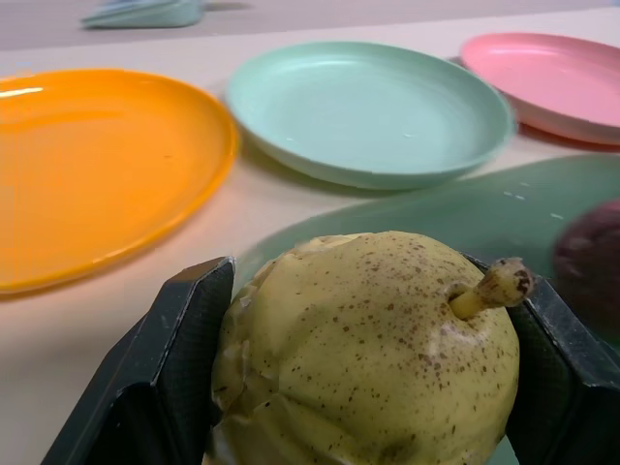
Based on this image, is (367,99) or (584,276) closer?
(584,276)

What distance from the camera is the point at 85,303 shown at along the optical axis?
0.153m

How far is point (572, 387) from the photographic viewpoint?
61 mm

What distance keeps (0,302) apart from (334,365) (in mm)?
157

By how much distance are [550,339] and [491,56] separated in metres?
0.382

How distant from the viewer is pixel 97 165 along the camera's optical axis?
0.712 ft

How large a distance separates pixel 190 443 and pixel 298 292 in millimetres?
33

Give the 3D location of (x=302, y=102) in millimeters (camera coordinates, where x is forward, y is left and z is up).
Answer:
(285, 6, 98)

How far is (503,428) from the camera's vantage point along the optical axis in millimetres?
69

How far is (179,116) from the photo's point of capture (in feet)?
0.826

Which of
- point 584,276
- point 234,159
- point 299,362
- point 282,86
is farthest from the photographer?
point 282,86

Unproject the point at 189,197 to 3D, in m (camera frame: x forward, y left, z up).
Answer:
(0.193, 0.061, 0.019)

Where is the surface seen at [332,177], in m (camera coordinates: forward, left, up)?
(0.207, -0.012, 0.030)

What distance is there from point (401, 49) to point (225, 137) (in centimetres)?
19.0

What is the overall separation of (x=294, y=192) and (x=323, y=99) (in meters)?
0.114

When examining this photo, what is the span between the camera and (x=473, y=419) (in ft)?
0.199

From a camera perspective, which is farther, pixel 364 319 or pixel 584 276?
pixel 584 276

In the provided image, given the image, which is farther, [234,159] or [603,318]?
[234,159]

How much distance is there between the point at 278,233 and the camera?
18.5cm

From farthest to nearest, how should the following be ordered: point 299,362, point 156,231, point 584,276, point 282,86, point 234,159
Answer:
point 282,86 > point 234,159 > point 156,231 > point 584,276 > point 299,362

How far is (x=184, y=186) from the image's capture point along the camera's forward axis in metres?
0.204

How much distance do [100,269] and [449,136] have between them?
22.6cm

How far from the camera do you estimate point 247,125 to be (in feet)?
0.727
